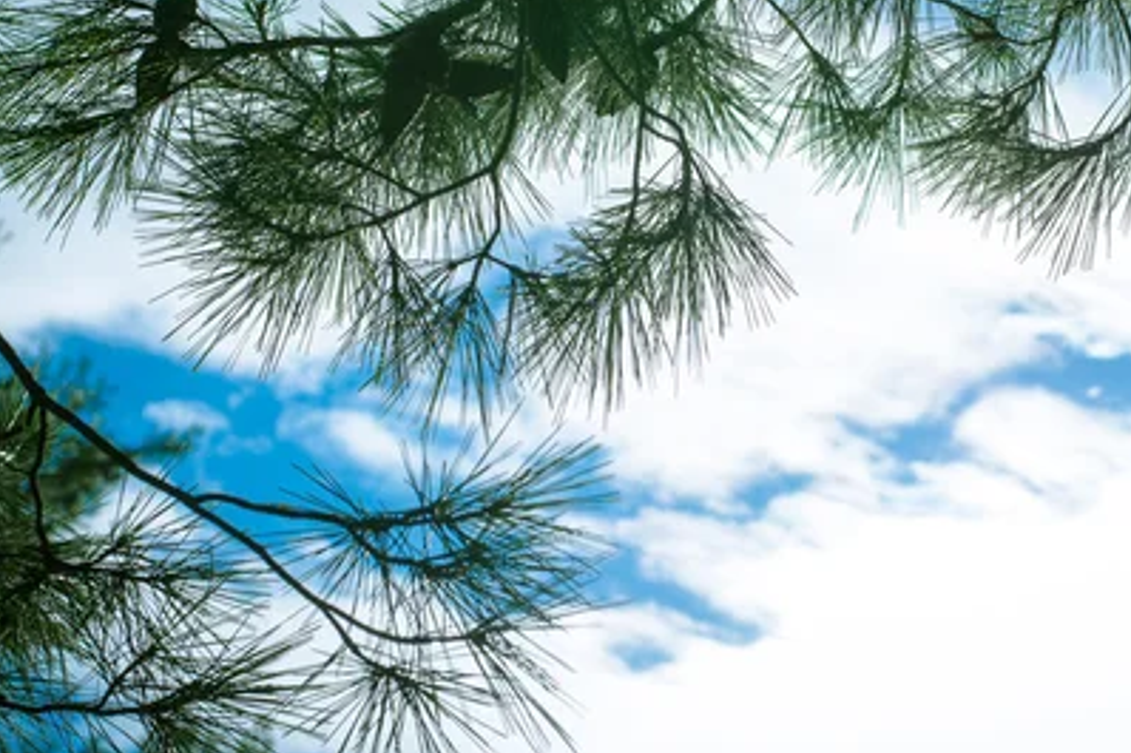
| the pine cone at pixel <413, 75> observed depth (centimeters) | 95 |
| pixel <106, 626> vs pixel <385, 279> closest | pixel <106, 626> |
| measured depth of pixel <217, 61> (centimeters) | 105 |
